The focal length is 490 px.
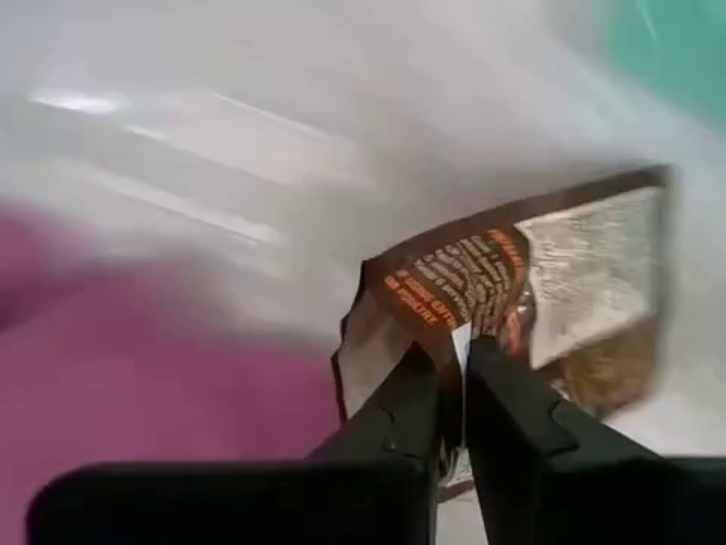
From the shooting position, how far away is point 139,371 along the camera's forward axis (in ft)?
0.55

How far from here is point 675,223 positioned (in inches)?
6.45

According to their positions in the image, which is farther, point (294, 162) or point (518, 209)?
point (294, 162)

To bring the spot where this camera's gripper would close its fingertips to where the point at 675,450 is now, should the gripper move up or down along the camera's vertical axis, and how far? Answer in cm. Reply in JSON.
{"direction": "down", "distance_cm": 5.1}

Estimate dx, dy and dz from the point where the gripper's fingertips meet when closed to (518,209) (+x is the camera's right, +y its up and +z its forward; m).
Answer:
(0.019, 0.035, 0.014)

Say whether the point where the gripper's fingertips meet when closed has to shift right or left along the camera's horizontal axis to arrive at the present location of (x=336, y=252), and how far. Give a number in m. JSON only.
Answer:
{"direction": "left", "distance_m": 0.030}

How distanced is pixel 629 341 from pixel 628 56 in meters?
0.09

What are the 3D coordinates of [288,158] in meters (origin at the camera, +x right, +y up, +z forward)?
(-0.025, 0.039, 0.172)

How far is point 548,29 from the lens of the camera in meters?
0.15

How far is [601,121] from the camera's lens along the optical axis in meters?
0.16

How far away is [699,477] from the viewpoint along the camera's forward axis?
0.03 m

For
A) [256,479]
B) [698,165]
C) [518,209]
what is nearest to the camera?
[256,479]

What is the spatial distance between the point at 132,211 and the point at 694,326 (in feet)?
0.69

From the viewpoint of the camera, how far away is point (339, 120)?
16.8 centimetres

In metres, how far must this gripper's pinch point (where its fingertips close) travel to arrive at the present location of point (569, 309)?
0.04

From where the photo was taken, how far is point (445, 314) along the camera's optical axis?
0.10 metres

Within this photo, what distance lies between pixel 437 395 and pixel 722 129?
0.499 ft

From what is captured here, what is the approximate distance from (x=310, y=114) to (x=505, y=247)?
0.09m

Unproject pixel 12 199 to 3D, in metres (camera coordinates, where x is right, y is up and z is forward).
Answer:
(-0.124, 0.026, 0.185)

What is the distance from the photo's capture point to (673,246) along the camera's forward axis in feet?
0.54

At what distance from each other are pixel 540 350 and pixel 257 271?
0.10 metres

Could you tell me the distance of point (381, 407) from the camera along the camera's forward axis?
0.07 m

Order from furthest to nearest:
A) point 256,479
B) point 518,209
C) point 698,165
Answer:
point 698,165
point 518,209
point 256,479

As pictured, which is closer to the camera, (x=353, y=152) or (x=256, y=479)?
(x=256, y=479)

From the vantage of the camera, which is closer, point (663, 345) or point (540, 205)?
point (540, 205)

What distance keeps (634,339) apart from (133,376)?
0.16 metres

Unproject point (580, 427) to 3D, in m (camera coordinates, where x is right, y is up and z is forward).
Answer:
(0.029, -0.021, 0.063)
